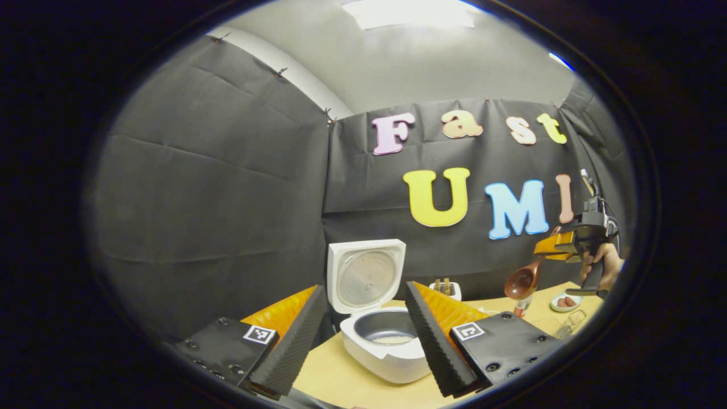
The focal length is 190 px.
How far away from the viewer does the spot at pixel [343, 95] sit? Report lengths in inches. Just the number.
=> 97.4
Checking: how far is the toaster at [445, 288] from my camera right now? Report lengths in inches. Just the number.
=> 25.3
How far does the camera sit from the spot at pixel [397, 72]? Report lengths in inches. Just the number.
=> 70.4
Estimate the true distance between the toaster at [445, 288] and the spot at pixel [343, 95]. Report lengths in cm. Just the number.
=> 317.4
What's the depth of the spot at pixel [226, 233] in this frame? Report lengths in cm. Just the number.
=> 55.0
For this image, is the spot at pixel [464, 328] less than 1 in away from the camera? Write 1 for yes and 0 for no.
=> 0
